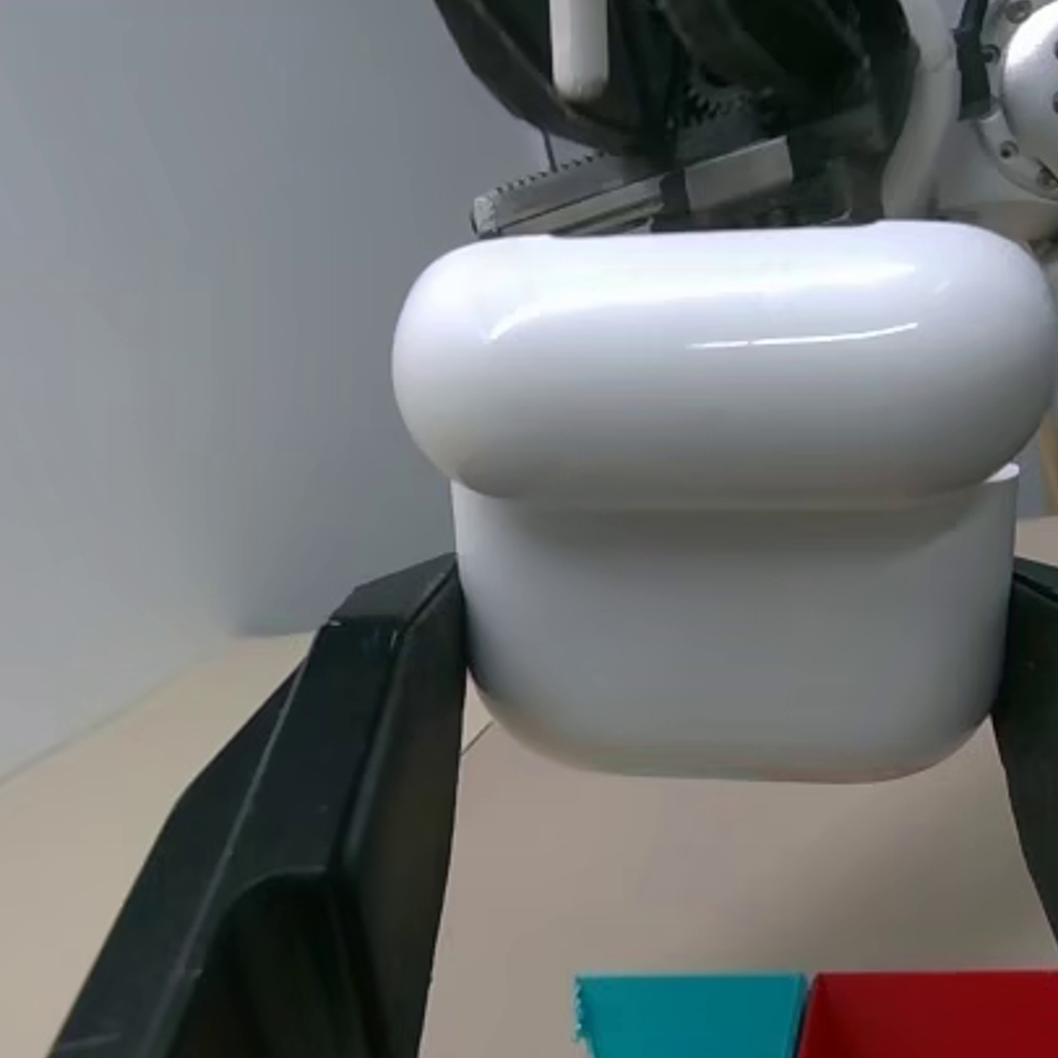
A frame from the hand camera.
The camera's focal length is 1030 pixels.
| the case @ (728, 535) width, estimated | 1.9 inches |
